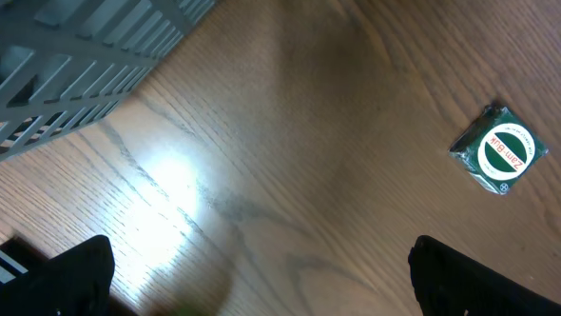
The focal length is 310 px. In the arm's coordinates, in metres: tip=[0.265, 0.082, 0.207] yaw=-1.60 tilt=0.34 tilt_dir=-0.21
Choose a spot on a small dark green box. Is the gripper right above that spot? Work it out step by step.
Small dark green box: pixel (498, 148)
Where the gripper would land: (243, 152)
Offset right in the picture ≈ 0.248 m
Offset up in the picture ≈ 0.009 m
Picture right, in the arm's axes = (cos(yaw), sin(yaw)) = (cos(-1.60), sin(-1.60)) = (-0.029, -1.000)
Picture up, in the arm's axes = (-sin(yaw), cos(yaw)) = (1.000, -0.029)
Move = offset right * picture right + offset up * picture up = 0.248 * (-0.029, -1.000) + 0.009 * (1.000, -0.029) = (0.002, -0.248) m
New position = tip + move = (0.265, 0.082) + (0.002, -0.248) = (0.267, -0.166) m
Length of the move = sqrt(0.002^2 + (-0.248)^2) = 0.248 m
Lined up (within 0.02 m)? 0.248 >= 0.02, so no
